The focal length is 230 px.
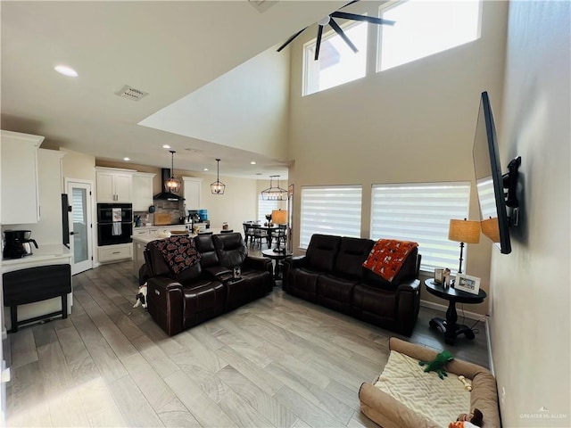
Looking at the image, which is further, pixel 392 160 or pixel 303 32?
pixel 303 32

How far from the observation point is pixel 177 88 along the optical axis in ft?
7.41

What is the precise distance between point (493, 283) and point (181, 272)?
13.0 ft

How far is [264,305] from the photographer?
367cm

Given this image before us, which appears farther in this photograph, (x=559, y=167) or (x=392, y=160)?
(x=392, y=160)

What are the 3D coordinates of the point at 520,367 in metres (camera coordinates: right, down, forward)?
(1.20, 0.79, 1.19)

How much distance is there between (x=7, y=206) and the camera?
2.97 m

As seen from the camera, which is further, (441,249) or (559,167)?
(441,249)

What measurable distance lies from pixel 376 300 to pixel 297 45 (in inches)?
221

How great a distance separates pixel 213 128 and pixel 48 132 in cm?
252

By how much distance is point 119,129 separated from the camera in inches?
135

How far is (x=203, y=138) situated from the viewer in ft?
12.9

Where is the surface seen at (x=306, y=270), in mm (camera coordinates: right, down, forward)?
(363, 981, 4031)

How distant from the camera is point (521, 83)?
1764mm

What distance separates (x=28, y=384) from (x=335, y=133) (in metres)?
5.22

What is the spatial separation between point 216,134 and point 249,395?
371cm

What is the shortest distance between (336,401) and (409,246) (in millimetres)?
2263

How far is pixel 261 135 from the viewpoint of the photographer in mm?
4832

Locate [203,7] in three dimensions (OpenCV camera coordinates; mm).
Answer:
(-465, -1176, 1325)

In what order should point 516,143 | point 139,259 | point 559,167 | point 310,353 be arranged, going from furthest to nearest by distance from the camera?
point 139,259 → point 310,353 → point 516,143 → point 559,167

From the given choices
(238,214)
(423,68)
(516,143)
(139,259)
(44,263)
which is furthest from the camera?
(238,214)

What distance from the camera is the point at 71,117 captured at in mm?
3021

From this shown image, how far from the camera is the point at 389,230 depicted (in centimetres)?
414
